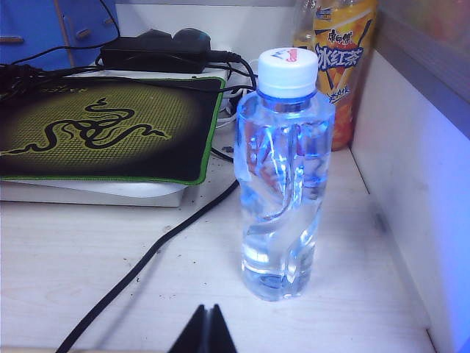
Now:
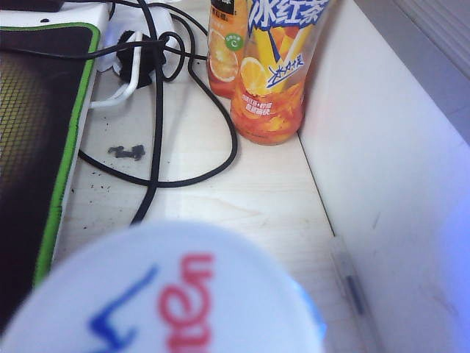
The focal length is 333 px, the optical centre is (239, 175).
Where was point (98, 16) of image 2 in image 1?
[223, 75]
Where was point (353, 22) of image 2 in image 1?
[377, 62]
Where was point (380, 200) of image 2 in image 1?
[393, 154]
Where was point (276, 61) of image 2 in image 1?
[331, 89]
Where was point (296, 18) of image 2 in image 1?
[342, 61]
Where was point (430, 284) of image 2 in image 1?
[416, 182]
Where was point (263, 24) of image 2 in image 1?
[323, 67]
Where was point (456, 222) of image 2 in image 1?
[423, 138]
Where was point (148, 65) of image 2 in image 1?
hidden
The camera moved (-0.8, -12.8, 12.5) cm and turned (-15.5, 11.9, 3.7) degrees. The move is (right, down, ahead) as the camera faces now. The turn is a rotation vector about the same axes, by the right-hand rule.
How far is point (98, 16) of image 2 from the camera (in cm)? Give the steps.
In image 1: (223, 75)
Lens distortion: small
With the camera's turn undone = (223, 75) rotated by (15.5, -11.9, -3.7) degrees = (133, -37)
Disparity in y = -37 - 16 = -53 px
Pixels from centre = -37 - 175 = -212 px
Depth = (focal length * move down - pixels from centre * move ahead) / disparity = (333 * (-12.8) - (-212) * 12.5) / (-53) = (-4262.4 - (-2650)) / (-53) = -1612.4 / (-53) = 30.4 cm
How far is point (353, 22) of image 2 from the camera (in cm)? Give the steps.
In image 1: (377, 62)
Lens distortion: small
With the camera's turn undone = (377, 62) rotated by (15.5, -11.9, -3.7) degrees = (304, -48)
Disparity in y = -48 - 22 = -70 px
Pixels from centre = -48 - 175 = -223 px
Depth = (focal length * move down - pixels from centre * move ahead) / disparity = (333 * (-12.8) - (-223) * 12.5) / (-70) = (-4262.4 - (-2787.5)) / (-70) = -1474.9 / (-70) = 21.1 cm
